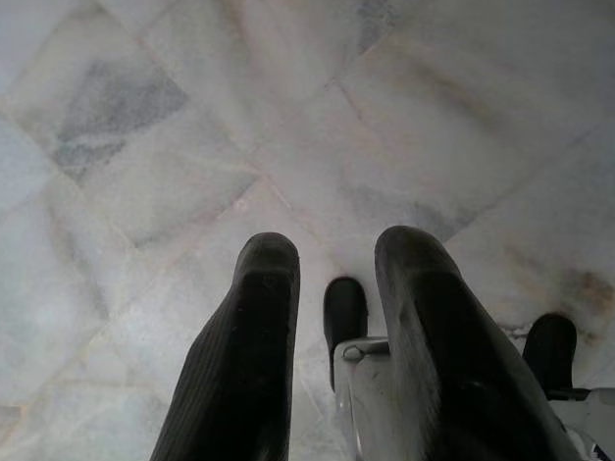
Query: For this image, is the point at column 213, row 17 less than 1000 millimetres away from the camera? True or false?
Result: True
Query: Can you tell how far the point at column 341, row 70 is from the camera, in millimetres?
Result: ~631 millimetres
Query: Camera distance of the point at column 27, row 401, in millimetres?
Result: ~676 millimetres
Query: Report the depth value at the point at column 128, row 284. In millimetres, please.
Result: ~659 millimetres
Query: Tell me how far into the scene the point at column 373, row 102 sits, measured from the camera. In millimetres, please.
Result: ~629 millimetres
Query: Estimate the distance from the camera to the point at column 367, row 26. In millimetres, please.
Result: ~628 millimetres
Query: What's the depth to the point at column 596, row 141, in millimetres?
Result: ~605 millimetres
